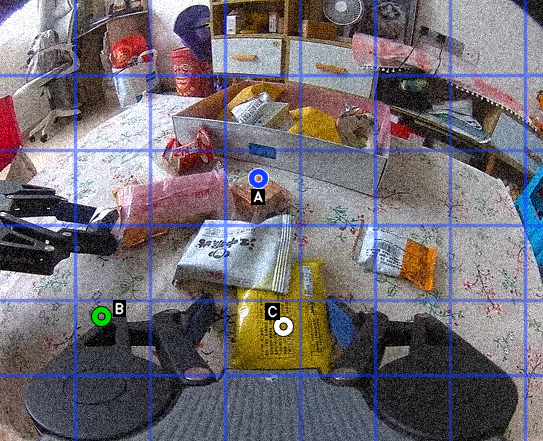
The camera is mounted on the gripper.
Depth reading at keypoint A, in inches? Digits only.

8.6

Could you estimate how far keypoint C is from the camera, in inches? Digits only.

5.2

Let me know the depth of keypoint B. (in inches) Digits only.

5.9

